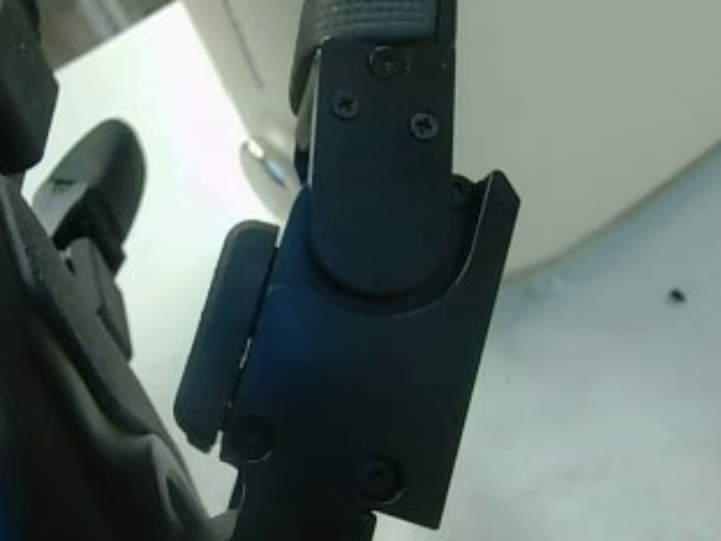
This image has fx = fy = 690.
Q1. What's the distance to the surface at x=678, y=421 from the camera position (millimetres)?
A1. 144 millimetres or so.

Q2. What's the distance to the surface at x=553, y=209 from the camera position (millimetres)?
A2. 170 millimetres or so.

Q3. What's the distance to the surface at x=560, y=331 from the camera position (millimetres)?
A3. 169 millimetres or so.

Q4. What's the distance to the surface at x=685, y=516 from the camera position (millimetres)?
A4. 130 millimetres or so.

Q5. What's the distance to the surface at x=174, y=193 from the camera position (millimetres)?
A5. 300 millimetres or so.

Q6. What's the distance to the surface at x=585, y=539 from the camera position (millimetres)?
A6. 132 millimetres or so.

